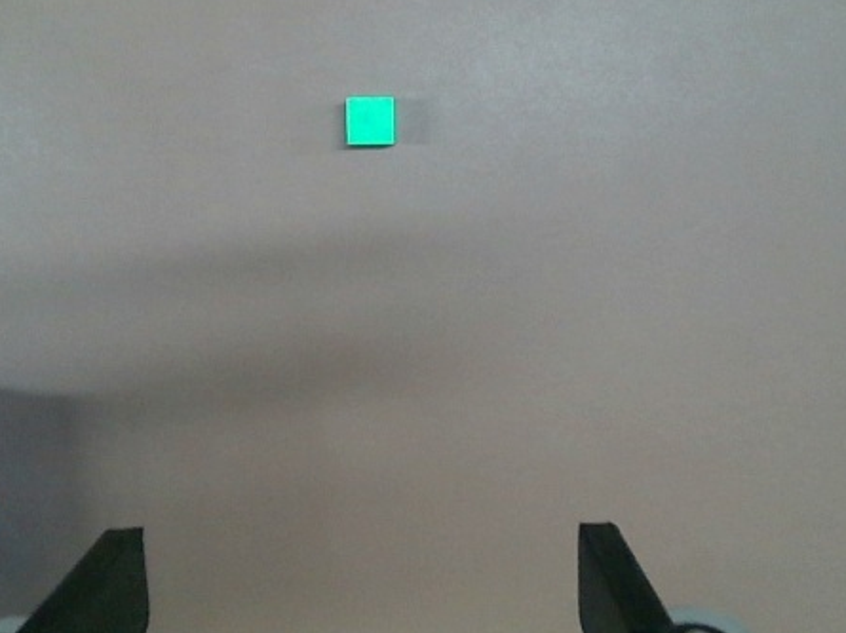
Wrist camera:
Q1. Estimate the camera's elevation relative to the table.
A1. The camera is at 588mm.

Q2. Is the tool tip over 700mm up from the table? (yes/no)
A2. No

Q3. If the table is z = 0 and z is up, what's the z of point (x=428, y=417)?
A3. Its height is 0mm.

